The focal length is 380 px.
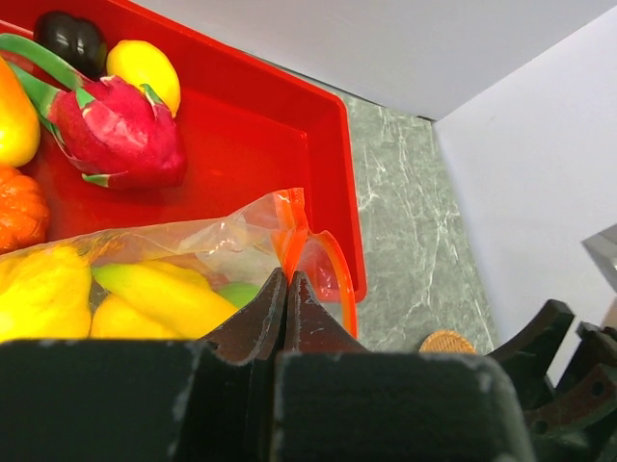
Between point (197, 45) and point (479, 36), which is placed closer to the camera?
point (197, 45)

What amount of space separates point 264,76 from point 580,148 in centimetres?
54.9

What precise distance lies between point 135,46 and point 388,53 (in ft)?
1.329

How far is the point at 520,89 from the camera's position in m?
0.713

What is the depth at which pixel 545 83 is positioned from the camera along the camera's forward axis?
26.69 inches

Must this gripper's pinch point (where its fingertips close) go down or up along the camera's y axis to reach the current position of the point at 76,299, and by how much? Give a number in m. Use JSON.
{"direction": "down", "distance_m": 0.028}

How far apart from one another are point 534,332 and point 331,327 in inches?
8.41

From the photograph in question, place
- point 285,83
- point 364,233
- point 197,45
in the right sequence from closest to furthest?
point 197,45 → point 285,83 → point 364,233

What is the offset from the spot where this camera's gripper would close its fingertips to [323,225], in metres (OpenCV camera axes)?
(0.028, -0.028, 0.364)

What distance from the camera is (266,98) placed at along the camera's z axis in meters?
0.509

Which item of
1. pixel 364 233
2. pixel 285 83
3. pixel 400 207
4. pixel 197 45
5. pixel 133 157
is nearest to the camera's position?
pixel 133 157

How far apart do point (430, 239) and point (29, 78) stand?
2.015 ft

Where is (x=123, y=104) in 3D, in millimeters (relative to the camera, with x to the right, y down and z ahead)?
(-159, -112, 326)

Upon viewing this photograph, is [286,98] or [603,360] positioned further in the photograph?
[286,98]

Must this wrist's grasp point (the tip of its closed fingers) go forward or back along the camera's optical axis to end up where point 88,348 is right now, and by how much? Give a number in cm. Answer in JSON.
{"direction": "back", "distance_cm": 11.6}

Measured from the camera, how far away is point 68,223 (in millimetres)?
351

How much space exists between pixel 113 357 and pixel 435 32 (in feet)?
2.255

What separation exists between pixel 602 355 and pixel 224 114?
1.519 ft

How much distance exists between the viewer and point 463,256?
2.416 ft

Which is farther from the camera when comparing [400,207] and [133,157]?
[400,207]

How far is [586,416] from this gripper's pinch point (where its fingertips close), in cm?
15.5

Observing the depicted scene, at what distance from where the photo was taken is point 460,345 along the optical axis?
0.608m

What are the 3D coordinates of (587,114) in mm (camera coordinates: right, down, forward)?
(473, -202, 629)

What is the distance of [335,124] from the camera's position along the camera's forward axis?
53.4 cm

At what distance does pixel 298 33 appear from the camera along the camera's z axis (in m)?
0.558

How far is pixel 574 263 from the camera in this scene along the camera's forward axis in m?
0.651

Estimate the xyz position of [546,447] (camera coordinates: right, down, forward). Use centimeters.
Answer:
(12.3, 11.0, 19.3)
